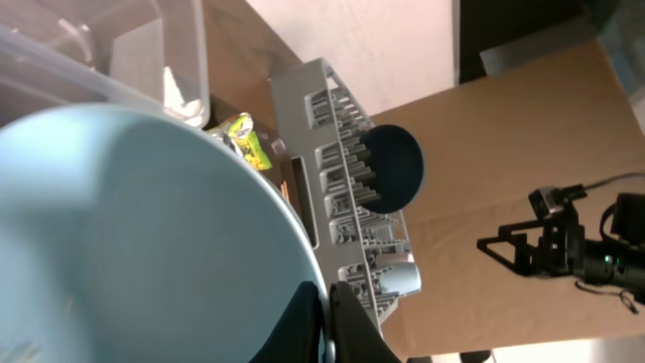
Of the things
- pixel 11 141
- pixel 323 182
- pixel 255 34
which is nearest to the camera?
pixel 11 141

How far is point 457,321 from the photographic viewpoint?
3.310ft

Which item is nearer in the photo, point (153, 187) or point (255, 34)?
point (153, 187)

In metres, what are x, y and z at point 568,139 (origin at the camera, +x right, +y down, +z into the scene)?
(0.702, -0.121, 0.932)

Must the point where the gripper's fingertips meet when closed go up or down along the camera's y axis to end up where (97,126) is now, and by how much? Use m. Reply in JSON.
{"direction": "up", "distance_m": 0.049}

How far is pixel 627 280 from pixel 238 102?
1.836 ft

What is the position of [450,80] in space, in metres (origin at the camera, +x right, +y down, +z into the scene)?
(0.403, -0.324, 1.040)

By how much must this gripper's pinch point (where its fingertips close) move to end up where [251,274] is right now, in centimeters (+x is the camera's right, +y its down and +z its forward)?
(-2.6, 0.1, 2.6)

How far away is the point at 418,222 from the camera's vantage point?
3.555ft

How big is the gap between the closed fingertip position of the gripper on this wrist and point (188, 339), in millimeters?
68

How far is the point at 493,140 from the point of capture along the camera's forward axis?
1.014 m

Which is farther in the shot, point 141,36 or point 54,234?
point 141,36

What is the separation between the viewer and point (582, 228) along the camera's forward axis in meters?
0.412

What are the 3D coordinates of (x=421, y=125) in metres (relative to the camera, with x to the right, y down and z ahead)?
(0.327, -0.189, 1.104)

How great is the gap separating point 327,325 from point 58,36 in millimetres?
287

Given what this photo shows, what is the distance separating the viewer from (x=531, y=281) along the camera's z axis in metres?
0.940

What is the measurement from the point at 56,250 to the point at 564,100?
3.867ft

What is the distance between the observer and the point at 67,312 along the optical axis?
11.7cm

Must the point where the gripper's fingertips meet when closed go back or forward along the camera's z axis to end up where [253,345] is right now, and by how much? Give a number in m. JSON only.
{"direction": "forward", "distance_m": 0.028}

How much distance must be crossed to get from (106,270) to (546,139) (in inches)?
44.17

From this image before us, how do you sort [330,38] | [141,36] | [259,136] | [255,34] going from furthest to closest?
[330,38], [255,34], [259,136], [141,36]

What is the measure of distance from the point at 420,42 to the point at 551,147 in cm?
50.8

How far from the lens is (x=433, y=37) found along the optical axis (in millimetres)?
808

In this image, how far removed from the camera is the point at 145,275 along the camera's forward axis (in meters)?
0.127

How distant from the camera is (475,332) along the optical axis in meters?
0.986

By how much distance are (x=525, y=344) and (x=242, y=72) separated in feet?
3.420

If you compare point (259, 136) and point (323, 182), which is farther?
point (323, 182)
